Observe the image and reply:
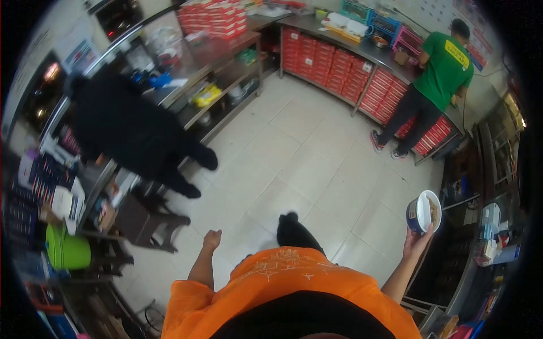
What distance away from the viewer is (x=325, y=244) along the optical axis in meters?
1.230

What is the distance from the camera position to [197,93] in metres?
1.205

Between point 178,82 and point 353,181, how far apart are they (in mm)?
1561

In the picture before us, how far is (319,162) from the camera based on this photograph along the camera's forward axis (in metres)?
1.493

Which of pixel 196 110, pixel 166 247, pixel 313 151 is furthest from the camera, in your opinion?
pixel 313 151

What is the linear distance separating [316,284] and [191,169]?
1.395m

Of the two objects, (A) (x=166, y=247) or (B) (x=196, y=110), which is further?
(B) (x=196, y=110)

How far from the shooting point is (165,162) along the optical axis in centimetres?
123.3

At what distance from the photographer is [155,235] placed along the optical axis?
1.036 metres

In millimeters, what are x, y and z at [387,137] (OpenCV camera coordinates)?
(1230, -338, 1413)

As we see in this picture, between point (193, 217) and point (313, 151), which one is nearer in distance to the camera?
point (193, 217)

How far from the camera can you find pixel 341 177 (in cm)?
143.8

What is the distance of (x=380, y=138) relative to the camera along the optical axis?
58.29 inches

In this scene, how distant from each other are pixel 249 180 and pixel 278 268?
1.201m

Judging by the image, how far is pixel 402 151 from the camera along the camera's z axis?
1370 mm

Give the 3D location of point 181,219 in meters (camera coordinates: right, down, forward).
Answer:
(-0.700, 0.410, 1.302)

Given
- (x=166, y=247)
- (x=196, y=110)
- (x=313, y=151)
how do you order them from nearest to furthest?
1. (x=166, y=247)
2. (x=196, y=110)
3. (x=313, y=151)

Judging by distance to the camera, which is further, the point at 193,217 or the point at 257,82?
the point at 257,82

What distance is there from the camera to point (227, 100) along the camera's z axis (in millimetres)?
1530

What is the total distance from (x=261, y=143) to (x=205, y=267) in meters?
1.284

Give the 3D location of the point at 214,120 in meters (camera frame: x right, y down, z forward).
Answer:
(-0.454, -0.448, 1.471)

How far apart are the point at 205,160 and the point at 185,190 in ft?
1.009

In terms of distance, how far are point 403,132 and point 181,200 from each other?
6.926 feet
